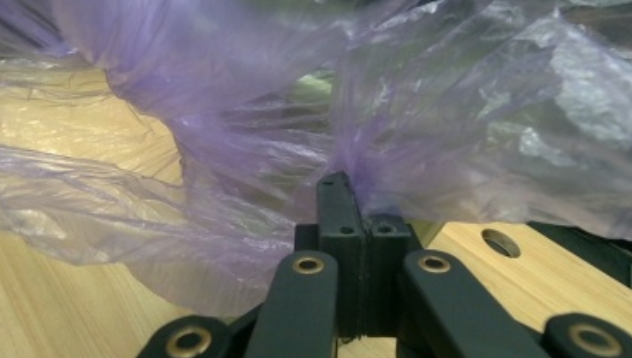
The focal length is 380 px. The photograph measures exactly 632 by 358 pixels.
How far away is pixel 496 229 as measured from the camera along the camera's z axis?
0.487 m

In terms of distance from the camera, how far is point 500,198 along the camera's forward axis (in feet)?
0.304

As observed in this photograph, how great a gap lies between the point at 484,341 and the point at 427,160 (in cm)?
5.1

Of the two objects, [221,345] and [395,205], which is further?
[395,205]

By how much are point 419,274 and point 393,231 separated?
1.5 centimetres

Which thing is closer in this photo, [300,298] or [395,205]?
[300,298]

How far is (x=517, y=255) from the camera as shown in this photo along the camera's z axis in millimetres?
450

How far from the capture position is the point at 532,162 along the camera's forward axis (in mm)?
91

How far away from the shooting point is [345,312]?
3.10 inches

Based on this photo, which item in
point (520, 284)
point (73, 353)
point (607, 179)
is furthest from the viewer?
point (520, 284)

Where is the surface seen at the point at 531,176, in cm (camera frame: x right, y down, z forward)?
(5.2, -0.1, 9.0)

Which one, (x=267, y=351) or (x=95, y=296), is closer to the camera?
(x=267, y=351)

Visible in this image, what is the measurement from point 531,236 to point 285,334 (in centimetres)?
53.3

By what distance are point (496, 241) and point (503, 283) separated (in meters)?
0.075

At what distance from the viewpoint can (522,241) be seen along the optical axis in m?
0.478

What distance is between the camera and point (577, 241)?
1863 millimetres

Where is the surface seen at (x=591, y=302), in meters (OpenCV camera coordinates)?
(0.306, 0.137, 0.414)

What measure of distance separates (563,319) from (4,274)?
0.319 meters

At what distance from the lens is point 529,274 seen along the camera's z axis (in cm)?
42.4

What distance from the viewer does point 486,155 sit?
0.304ft

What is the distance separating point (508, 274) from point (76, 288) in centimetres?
41.0

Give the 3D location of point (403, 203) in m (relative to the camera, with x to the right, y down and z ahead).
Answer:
(0.022, 0.006, 0.095)

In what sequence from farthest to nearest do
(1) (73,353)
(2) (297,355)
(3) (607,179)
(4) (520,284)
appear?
1. (4) (520,284)
2. (1) (73,353)
3. (3) (607,179)
4. (2) (297,355)
